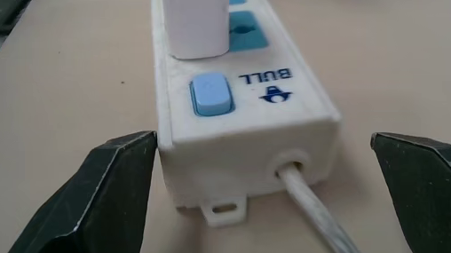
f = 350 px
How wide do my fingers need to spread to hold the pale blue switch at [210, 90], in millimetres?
Just about 13 mm.
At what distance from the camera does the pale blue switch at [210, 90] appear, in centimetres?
Close to 11.7 cm.
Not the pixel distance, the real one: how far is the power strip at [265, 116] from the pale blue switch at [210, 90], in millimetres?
Approximately 20 mm.
